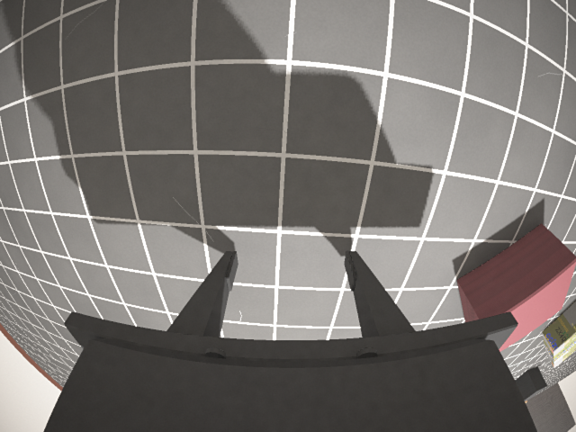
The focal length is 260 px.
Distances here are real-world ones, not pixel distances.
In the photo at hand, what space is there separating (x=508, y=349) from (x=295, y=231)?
10.03 inches

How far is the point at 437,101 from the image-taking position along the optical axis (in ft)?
0.238

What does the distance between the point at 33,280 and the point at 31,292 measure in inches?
1.09

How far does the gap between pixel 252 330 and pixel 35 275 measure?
0.550 feet

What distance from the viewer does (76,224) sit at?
0.331 feet

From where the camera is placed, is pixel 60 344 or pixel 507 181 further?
pixel 60 344

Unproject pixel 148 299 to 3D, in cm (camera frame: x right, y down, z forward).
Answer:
(-7.6, 4.5, 12.4)

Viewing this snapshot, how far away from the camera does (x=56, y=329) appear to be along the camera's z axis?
165 mm

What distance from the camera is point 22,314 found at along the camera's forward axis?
16.5 centimetres

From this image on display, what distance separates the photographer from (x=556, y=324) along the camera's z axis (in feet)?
0.485

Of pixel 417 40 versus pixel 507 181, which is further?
pixel 507 181

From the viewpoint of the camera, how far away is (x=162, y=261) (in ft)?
0.360

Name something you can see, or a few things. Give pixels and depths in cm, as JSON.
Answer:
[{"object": "block", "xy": [520, 283], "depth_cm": 8.5}]

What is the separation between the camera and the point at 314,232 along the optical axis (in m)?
0.100

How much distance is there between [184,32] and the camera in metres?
0.063

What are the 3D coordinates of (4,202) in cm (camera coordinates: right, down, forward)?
(-17.9, -0.8, 9.5)

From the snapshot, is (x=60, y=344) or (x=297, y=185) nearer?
(x=297, y=185)

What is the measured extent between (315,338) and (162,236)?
0.098 metres
